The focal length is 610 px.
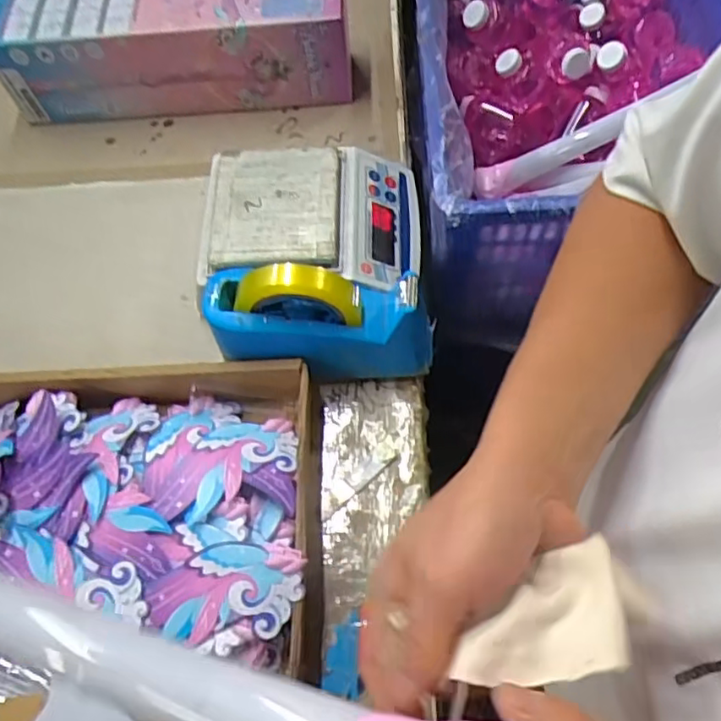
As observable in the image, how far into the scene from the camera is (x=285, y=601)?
1.509 ft

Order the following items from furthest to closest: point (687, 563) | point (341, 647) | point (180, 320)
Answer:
1. point (180, 320)
2. point (341, 647)
3. point (687, 563)

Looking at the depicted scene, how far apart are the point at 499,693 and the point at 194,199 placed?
65.9cm

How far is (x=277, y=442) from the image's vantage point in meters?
0.55

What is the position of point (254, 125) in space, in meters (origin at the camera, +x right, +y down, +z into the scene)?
(-0.135, -0.300, 0.800)

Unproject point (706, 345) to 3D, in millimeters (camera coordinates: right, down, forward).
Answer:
(160, -7, 278)

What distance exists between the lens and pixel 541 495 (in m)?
0.25

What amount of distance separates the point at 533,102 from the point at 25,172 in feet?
2.23

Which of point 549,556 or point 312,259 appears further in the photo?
point 312,259

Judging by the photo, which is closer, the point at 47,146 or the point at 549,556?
the point at 549,556

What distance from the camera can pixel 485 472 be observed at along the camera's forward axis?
25.1 cm

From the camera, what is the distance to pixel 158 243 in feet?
2.29

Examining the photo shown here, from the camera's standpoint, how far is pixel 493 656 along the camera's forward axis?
219 mm

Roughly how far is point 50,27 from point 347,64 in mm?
346

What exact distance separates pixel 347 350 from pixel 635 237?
0.30 metres

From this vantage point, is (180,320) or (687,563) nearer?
(687,563)

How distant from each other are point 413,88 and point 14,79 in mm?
542

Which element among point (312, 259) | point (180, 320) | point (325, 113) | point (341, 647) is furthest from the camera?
point (325, 113)

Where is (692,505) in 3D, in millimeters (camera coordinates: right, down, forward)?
(139, 60, 248)

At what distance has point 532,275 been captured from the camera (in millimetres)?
695

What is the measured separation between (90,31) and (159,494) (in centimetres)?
54.1

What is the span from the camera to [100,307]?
663mm

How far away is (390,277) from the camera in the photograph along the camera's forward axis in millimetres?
617
